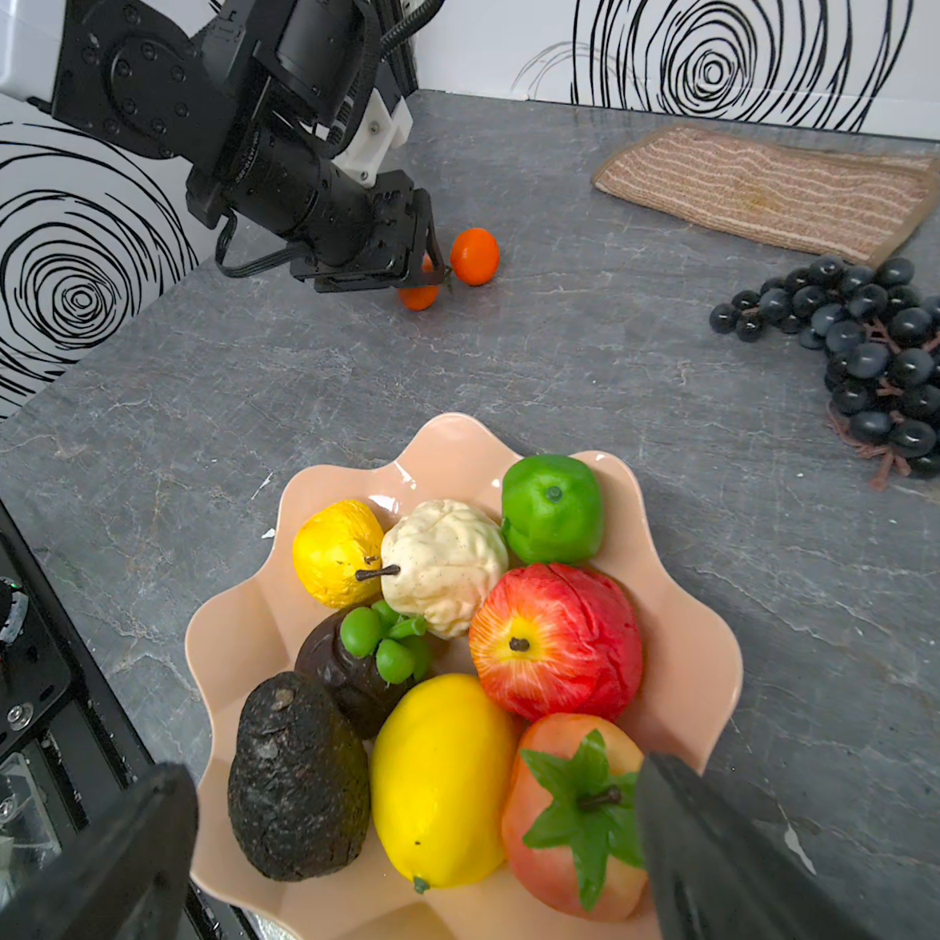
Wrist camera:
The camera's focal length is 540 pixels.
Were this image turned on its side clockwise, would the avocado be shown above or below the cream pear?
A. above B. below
A
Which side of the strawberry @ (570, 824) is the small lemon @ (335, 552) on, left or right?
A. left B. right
A
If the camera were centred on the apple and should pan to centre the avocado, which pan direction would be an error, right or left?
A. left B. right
B
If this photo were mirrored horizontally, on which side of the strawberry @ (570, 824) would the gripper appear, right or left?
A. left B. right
B
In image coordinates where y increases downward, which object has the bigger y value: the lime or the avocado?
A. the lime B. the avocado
B
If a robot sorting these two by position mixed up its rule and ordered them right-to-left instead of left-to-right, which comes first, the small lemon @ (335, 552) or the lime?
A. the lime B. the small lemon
A
